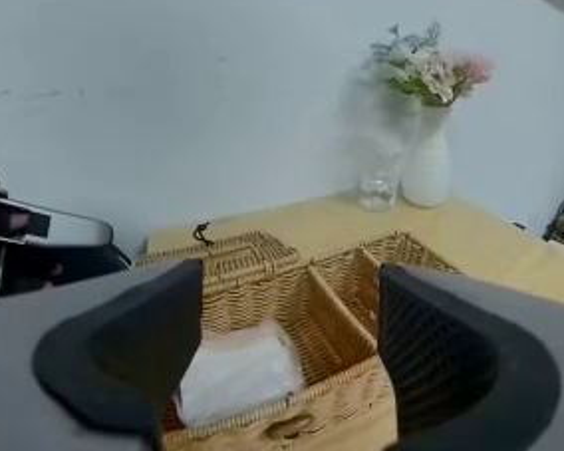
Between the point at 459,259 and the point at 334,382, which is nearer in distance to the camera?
the point at 334,382

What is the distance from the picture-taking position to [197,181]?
1.662 feet

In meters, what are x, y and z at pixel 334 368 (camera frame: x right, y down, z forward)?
(0.051, 0.147, 0.308)

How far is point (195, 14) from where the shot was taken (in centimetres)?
37.2

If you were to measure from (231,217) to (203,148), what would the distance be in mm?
142

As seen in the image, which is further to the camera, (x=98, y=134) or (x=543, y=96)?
(x=543, y=96)

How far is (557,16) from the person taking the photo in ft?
2.438

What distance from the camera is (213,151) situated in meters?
0.492

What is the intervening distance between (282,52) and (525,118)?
3.284ft

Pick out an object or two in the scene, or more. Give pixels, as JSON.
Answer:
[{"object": "box", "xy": [267, 420]}]

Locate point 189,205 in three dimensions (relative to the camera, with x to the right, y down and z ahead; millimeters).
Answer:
(-161, -30, 522)

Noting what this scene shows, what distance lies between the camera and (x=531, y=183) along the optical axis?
108.9 cm

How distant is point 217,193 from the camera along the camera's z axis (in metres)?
0.531

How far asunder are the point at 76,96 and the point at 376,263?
46.5 cm

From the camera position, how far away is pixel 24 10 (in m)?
0.278

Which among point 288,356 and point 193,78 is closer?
point 288,356

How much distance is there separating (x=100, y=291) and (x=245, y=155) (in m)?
0.466

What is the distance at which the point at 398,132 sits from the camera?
0.630 meters
